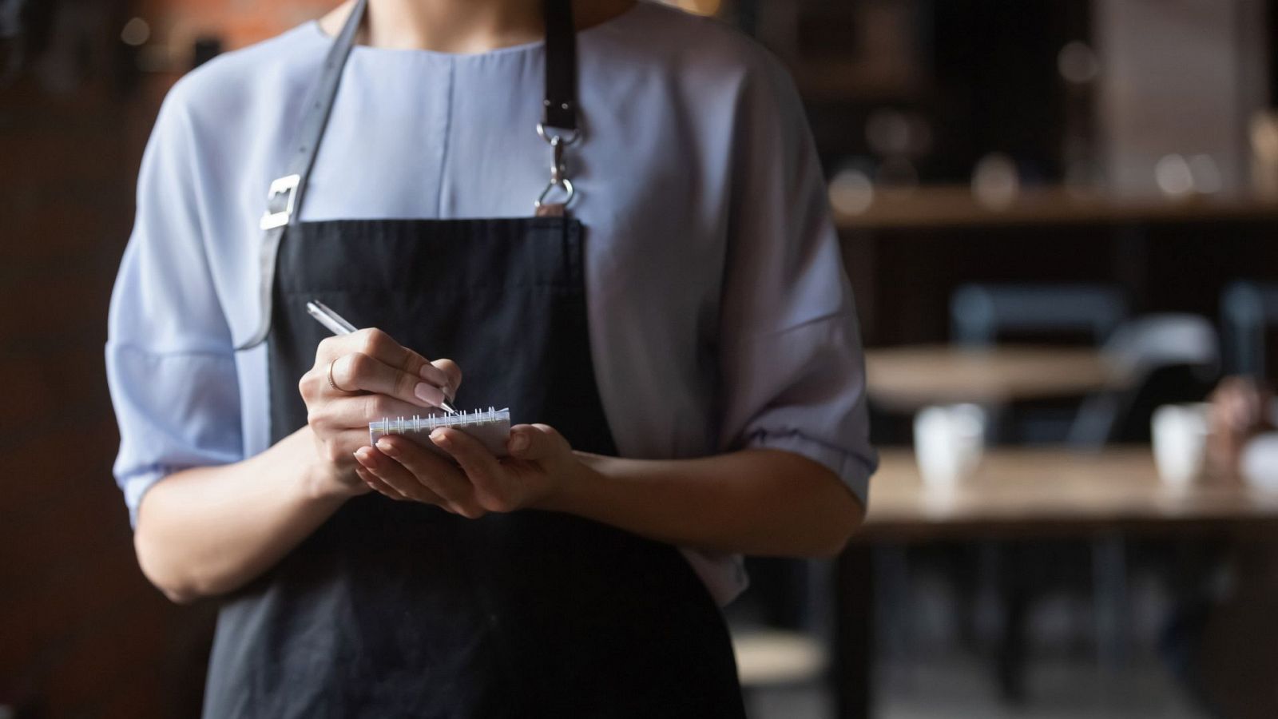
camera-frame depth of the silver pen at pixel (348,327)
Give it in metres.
1.31m
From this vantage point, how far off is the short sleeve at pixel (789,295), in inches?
54in
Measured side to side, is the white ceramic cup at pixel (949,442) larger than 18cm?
no
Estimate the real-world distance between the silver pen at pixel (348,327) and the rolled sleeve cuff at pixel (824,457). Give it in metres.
0.32m
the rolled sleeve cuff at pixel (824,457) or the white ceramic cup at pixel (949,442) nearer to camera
the rolled sleeve cuff
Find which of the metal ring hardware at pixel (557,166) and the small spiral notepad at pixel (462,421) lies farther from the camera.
the metal ring hardware
